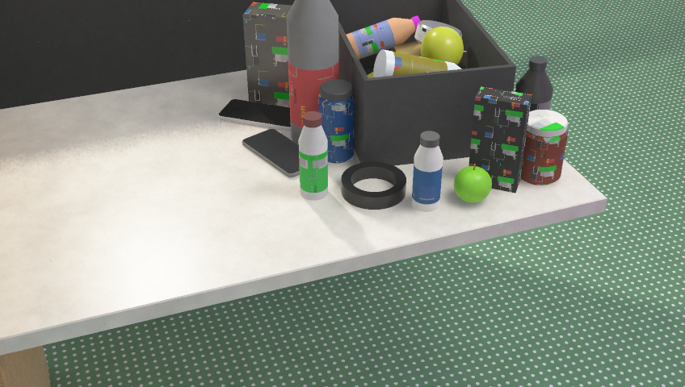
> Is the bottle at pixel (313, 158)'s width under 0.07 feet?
no
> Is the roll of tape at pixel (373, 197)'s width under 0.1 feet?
no
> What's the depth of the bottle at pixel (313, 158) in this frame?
approximately 5 feet
